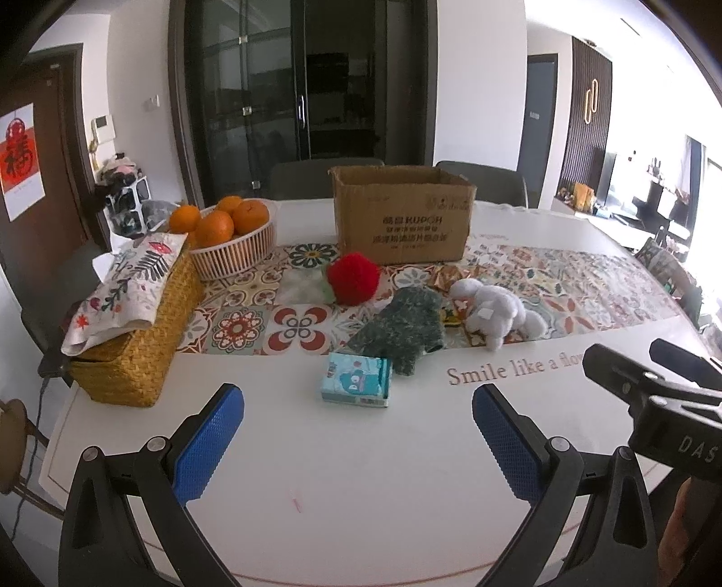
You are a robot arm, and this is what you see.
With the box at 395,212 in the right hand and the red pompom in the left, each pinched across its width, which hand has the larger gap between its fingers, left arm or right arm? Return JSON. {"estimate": "right arm"}
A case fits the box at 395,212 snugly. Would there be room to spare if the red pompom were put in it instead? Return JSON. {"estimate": "yes"}
